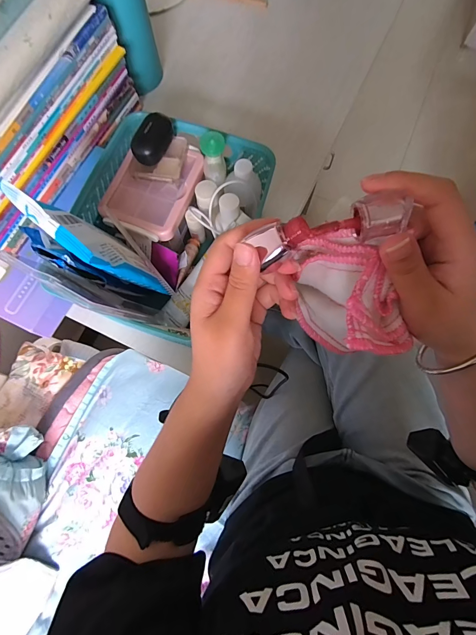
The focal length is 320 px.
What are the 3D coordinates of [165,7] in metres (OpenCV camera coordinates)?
(-0.129, -0.551, 0.576)

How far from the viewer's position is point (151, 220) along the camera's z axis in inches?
14.63

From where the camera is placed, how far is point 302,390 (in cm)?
56.3

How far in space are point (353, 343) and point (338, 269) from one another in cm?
5.2

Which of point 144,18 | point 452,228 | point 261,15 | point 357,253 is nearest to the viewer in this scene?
point 452,228

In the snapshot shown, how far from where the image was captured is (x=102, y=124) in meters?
0.444

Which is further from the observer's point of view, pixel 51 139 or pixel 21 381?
pixel 21 381

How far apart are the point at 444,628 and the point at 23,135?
1.761ft

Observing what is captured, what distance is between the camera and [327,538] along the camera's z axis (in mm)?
266

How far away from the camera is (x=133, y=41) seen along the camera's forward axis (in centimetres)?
45.1

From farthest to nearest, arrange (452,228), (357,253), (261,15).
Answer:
(261,15), (357,253), (452,228)

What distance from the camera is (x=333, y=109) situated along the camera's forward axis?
51.0 centimetres

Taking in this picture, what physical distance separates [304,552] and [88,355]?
55.8 cm

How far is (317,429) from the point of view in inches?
20.01

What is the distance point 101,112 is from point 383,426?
1.917ft

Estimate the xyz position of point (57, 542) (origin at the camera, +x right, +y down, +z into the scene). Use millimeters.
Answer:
(-293, 366, 528)

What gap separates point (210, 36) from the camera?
55.6cm

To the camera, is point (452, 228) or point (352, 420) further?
point (352, 420)

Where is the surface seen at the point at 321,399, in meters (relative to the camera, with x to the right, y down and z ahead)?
(0.141, 0.138, 0.550)

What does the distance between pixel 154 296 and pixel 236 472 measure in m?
0.213

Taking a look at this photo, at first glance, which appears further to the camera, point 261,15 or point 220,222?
point 261,15

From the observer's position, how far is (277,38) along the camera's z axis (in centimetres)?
54.6

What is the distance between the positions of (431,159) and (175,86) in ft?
5.475
